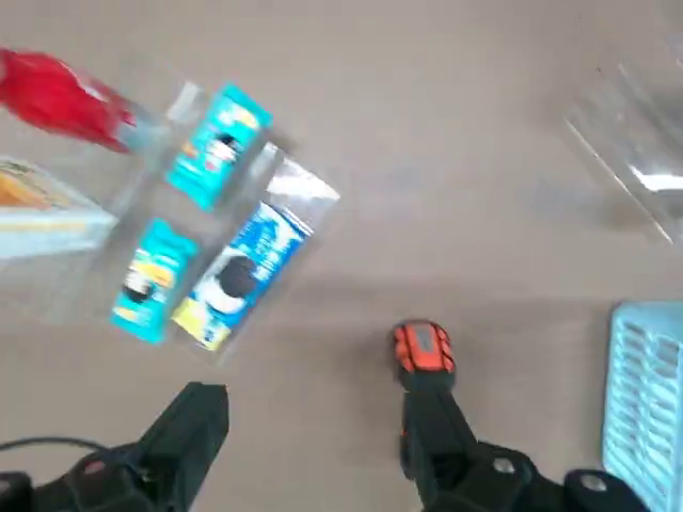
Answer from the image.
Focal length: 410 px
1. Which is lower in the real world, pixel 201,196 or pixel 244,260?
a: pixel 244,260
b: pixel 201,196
a
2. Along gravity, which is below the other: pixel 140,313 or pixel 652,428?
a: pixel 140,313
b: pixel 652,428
b
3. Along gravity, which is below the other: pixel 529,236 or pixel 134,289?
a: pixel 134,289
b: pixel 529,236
b
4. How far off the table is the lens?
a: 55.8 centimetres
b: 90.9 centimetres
a
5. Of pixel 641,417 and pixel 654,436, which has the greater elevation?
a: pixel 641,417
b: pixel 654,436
b
